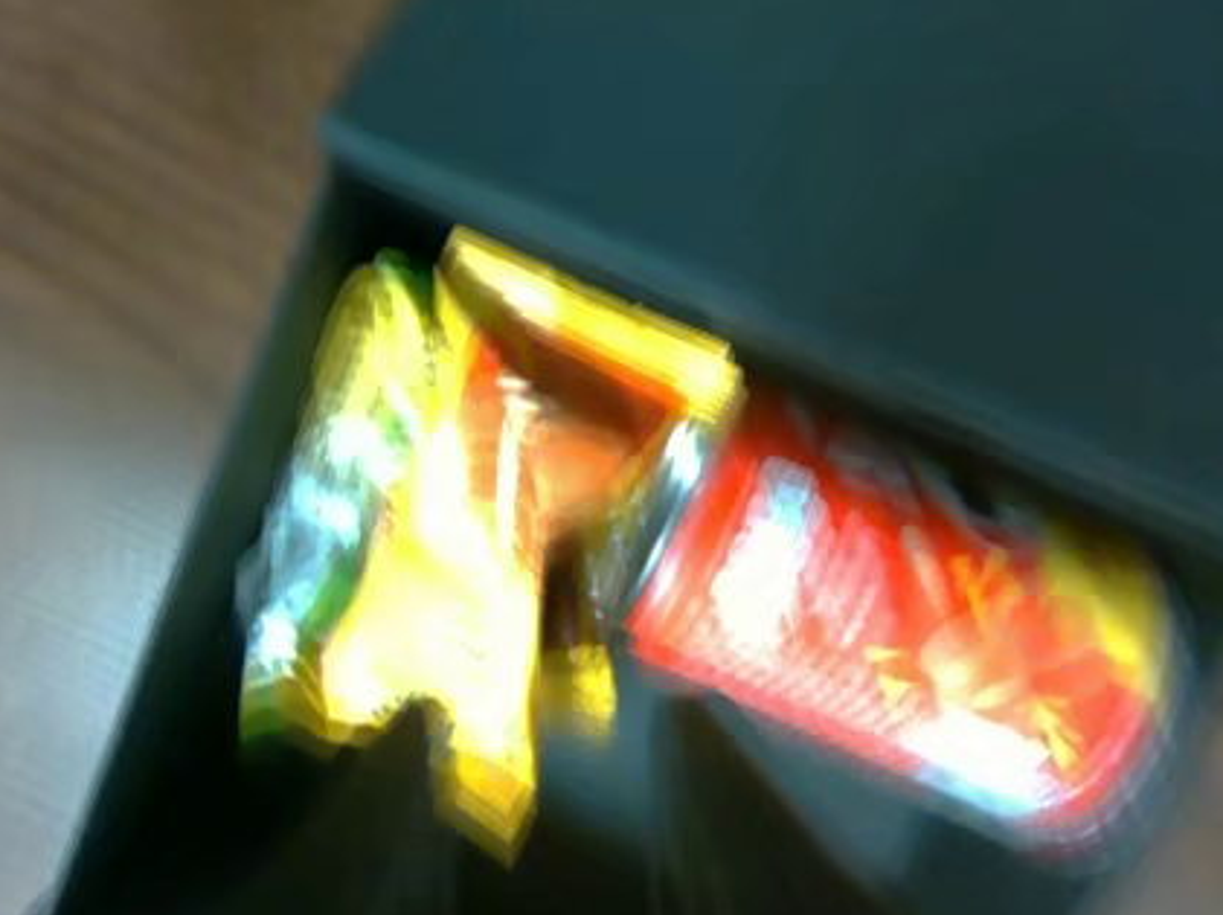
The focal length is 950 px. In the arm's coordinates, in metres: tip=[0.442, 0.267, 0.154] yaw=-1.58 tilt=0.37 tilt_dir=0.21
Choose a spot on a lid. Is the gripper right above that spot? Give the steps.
Lid: at (951, 140)
Where the gripper would land: (585, 546)
Error right in the picture ≈ 0.072 m
Error up in the picture ≈ 0.084 m
Picture right, in the arm's axes = (cos(yaw), sin(yaw)) = (cos(-1.58), sin(-1.58)) = (-0.009, -1.000)
Picture up, in the arm's axes = (-sin(yaw), cos(yaw)) = (1.000, -0.009)
Move = error right × picture right + error up × picture up = 0.072 × (-0.009, -1.000) + 0.084 × (1.000, -0.009) = (0.083, -0.073) m
Target = tip + move = (0.442, 0.267) + (0.083, -0.073) = (0.525, 0.194) m
Distance to move = √(0.083² + (-0.073)²) = 0.111 m
Lined up (within 0.02 m)? 0.111 ≥ 0.02, so no
